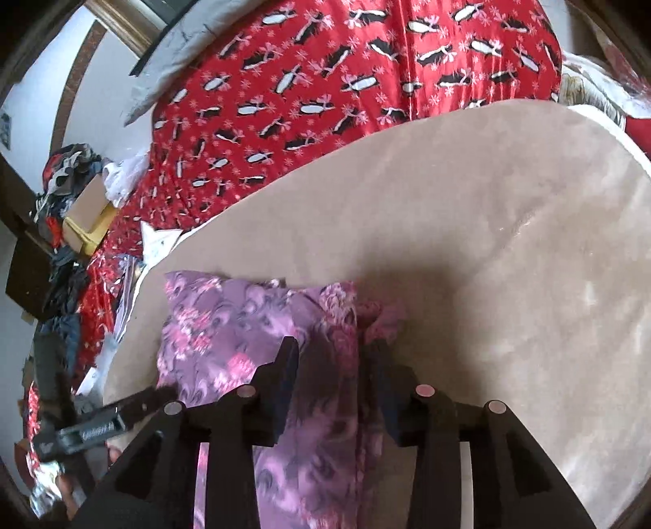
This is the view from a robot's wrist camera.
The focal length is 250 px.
Question: I want to know how far the point at (394, 139) is from the point at (423, 239). Give it in centimetres.
Answer: 15.9

Question: What distance separates the point at (365, 249) from the camera? Give it in centimetres.
Answer: 18.5

Question: Find the real distance, not the image one, between the point at (372, 75) and the point at (252, 124). Give it in centimetres.
Answer: 20.7

Question: Can you tell how far the point at (211, 210) is from the camera? Give it in centimetres.
Answer: 52.4

Question: Give me the range from the camera to the point at (394, 139). Give it in centimetres.
Answer: 25.3

